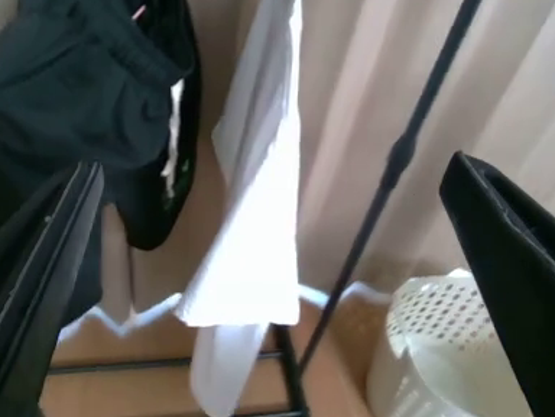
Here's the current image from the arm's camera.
What's the depth to the surface at (x=161, y=400)? Reply in plain English. 1.184 m, roughly.
Compared to the surface at (x=370, y=110), how much farther from the lens is the surface at (x=356, y=413)? Reply in plain English. That's about 0.343 m.
Next: the surface at (x=138, y=325) or the surface at (x=321, y=2), which is closer to the camera? Reply in plain English. the surface at (x=321, y=2)
Estimate the distance between the camera and the surface at (x=377, y=94). Reply in plain English. The depth is 0.878 m.
Tell me the distance between the camera and the surface at (x=419, y=226). Reply in plain English. Estimated at 1.213 m.
How far apart, point to point, are the surface at (x=138, y=325) and the surface at (x=356, y=413)? Reply in plain English. ~0.636 m
